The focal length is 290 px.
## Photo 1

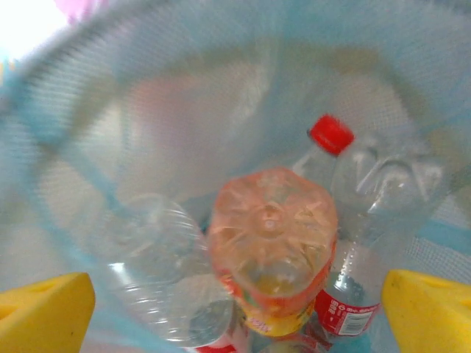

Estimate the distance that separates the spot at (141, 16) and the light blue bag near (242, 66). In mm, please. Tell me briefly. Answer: approx 65mm
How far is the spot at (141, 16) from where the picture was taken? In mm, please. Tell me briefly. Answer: Close to 138mm.
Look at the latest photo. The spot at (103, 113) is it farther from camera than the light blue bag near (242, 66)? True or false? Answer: False
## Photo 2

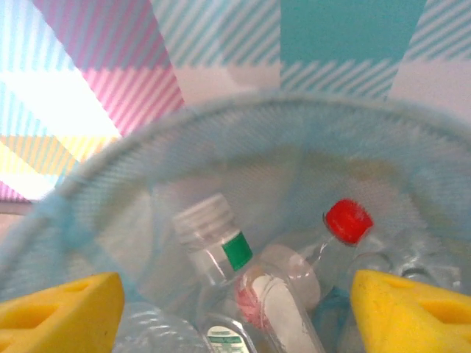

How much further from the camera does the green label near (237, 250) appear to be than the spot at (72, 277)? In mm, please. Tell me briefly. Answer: Approximately 52mm.
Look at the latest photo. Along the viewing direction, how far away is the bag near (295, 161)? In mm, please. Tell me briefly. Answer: The camera is 185mm from the bag near (295, 161).
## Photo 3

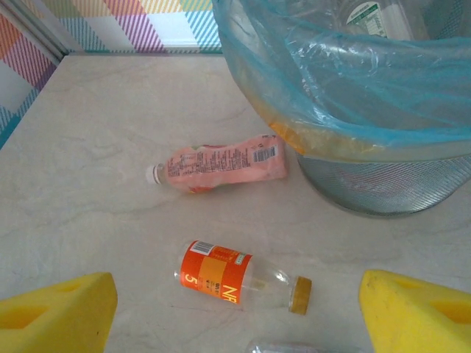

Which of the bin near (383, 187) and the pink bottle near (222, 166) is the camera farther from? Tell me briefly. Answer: The pink bottle is more distant.
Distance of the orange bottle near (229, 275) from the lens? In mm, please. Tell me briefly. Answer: Looks like 323mm.
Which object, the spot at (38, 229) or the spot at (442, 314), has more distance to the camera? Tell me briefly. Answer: The spot at (38, 229).
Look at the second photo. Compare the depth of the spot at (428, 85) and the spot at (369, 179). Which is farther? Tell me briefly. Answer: The more distant is the spot at (428, 85).
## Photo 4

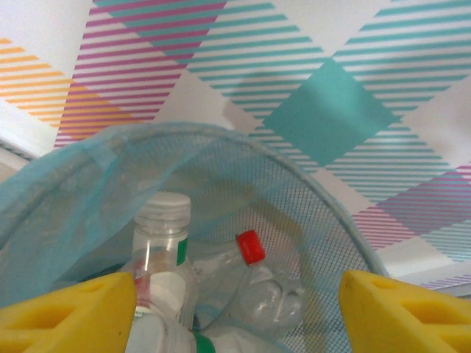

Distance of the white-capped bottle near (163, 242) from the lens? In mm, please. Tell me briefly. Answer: Approximately 207mm.
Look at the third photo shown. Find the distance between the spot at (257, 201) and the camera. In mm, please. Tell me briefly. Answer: Depth: 416mm.
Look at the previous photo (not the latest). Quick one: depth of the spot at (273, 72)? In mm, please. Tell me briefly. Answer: Estimated at 167mm.
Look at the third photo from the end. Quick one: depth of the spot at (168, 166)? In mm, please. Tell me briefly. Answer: It's about 161mm away.
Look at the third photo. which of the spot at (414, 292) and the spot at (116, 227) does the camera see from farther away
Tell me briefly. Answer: The spot at (116, 227), I'd say.
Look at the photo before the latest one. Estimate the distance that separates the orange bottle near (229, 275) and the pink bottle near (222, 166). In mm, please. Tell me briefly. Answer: They're about 144mm apart.
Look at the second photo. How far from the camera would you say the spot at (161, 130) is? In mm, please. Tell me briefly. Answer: Around 156mm.
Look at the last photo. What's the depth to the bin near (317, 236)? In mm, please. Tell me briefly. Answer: Its depth is about 254mm.
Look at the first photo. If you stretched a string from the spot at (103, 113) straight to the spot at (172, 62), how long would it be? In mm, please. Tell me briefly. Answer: 48mm
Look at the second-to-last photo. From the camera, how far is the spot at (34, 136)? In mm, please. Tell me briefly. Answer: Close to 625mm.
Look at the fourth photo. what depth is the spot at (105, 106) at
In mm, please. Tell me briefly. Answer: Looks like 307mm.
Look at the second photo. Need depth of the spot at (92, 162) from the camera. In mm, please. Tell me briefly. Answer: 146mm.
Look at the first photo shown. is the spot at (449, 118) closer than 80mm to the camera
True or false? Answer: False
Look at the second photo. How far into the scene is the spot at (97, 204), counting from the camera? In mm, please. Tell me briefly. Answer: Looks like 142mm.
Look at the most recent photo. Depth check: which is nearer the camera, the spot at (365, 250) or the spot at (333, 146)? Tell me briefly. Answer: The spot at (365, 250) is nearer the lens.
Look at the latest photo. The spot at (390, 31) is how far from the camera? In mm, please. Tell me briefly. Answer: It's about 206mm away.
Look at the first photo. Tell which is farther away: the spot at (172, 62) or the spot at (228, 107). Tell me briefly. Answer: It's the spot at (228, 107).
